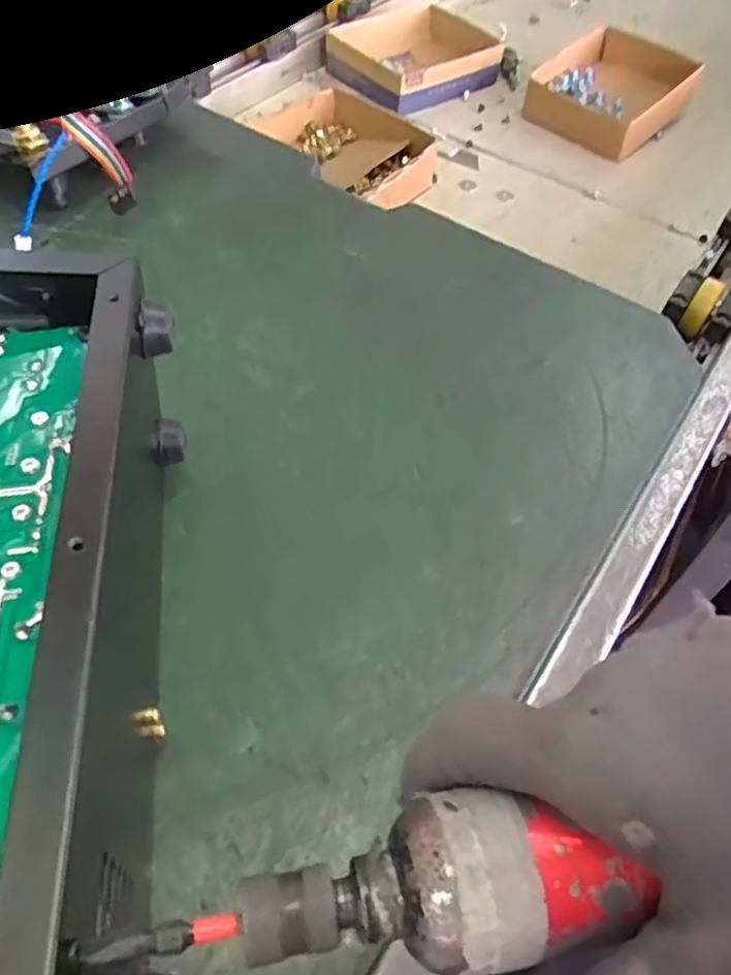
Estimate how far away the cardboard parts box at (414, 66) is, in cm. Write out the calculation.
Opposite edges: (335, 78), (501, 38)
Physical size ≈ 19.9 cm
Apparent size = sqrt((501 - 335)^2 + (78 - 38)^2) = 171 px
Focal length ≈ 730 px
Distance from the camera = focal length * physical size / apparent size = 730 * 19.9 / 171 = 85.0 cm
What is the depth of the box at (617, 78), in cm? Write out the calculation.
Opposite edges: (549, 59), (675, 121)
Physical size ≈ 16.1 cm
Apparent size = sqrt((675 - 549)^2 + (121 - 59)^2) = 140 px
Distance from the camera = focal length * physical size / apparent size = 730 * 16.1 / 140 = 84.0 cm
